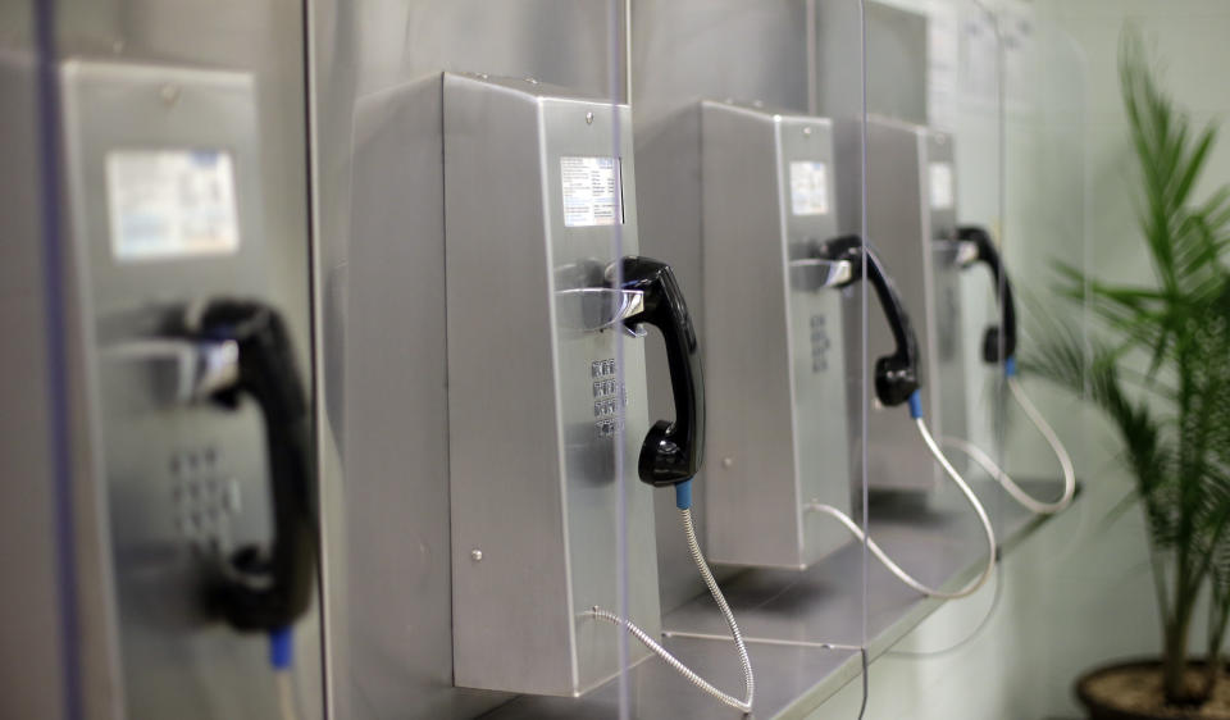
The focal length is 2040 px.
The payphone at pixel <555, 391> is roughly 22 centimeters across.
Judging from the image, the payphone at pixel <555, 391> is about 53 centimeters long.
Measured along its longest side, the larger of the blurred payphone in background at pixel <916, 276> and the black telephone handset at pixel <287, 446> is the blurred payphone in background.
The distance of the blurred payphone in background at pixel <916, 276> from the payphone at pixel <555, 391> is about 98 centimeters.
